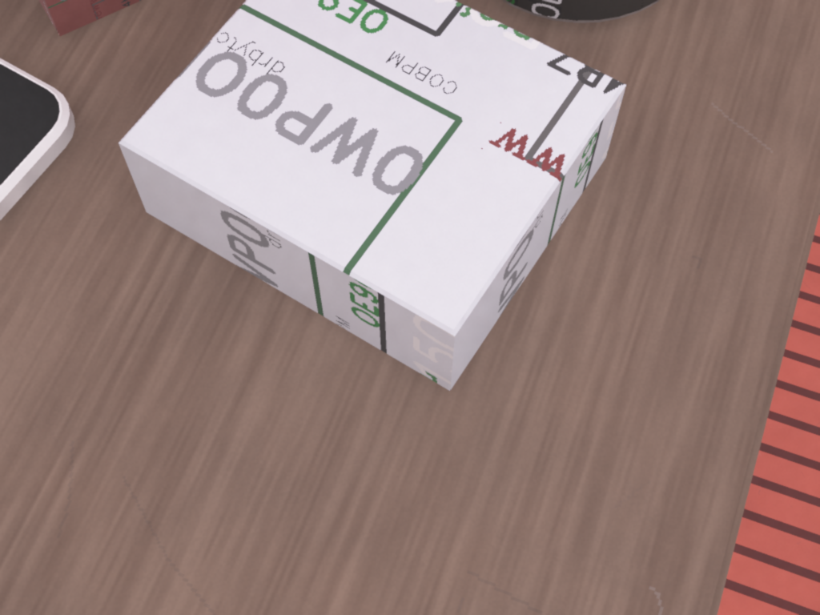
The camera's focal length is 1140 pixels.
From the viewpoint of this photo, the box at pixel (377, 162) is 25cm away.
In camera coordinates, the spot at pixel (300, 603) has a depth of 24cm.
The z-distance from the camera to the spot at pixel (153, 140) is 25cm.
The spot at pixel (193, 134) lies at roughly 25cm from the camera.
The spot at pixel (126, 184) is at a depth of 28cm.
The actual distance between the spot at pixel (465, 0) and the box at pixel (377, 162) is close to 8cm.
The picture puts the spot at pixel (271, 191) at a depth of 24cm.
When the spot at pixel (465, 0) and the spot at pixel (448, 332) are compared by camera distance, the farther is the spot at pixel (465, 0).
